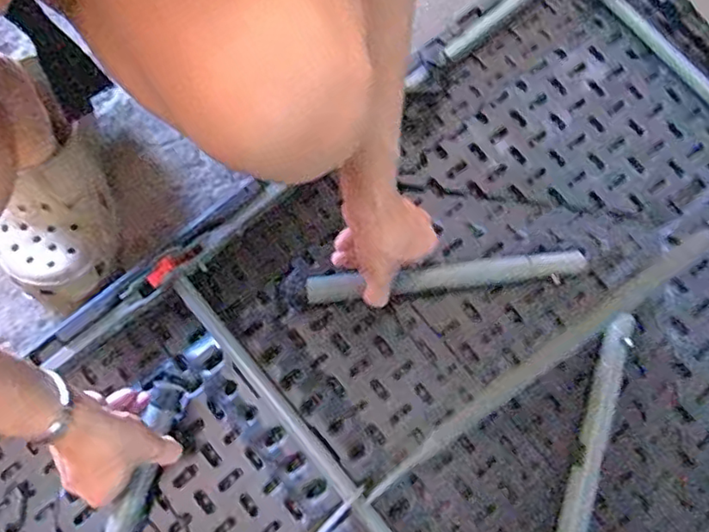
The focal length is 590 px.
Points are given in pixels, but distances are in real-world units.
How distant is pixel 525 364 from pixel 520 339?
25mm

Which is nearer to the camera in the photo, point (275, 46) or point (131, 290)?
point (275, 46)

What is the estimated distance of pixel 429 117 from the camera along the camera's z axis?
2.083 feet

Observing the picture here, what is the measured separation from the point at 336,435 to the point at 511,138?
1.178 feet

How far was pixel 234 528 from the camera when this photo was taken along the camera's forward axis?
55.0 centimetres

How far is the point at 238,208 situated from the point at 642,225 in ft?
1.384

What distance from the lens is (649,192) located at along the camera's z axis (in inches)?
24.30

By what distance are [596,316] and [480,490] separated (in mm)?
204

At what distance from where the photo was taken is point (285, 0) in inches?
9.89

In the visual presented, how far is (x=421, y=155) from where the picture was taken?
0.628 meters

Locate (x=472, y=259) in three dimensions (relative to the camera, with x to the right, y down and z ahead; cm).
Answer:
(12.2, -0.7, 60.1)

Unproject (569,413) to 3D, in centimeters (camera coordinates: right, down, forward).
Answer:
(21.1, 14.5, 57.1)

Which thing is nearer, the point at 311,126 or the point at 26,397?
the point at 311,126

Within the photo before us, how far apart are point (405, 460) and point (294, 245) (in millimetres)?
238

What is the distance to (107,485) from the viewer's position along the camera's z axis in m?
0.488

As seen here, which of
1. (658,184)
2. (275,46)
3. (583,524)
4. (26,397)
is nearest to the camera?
(275,46)

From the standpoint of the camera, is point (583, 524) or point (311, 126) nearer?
point (311, 126)

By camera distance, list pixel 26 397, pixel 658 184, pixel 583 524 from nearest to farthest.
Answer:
pixel 26 397, pixel 583 524, pixel 658 184

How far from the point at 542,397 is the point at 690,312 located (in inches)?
7.10

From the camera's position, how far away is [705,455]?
1.865ft

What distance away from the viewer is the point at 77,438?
0.438m

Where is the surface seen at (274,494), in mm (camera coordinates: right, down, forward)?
(-76, 215, 555)

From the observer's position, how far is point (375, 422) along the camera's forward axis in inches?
22.34
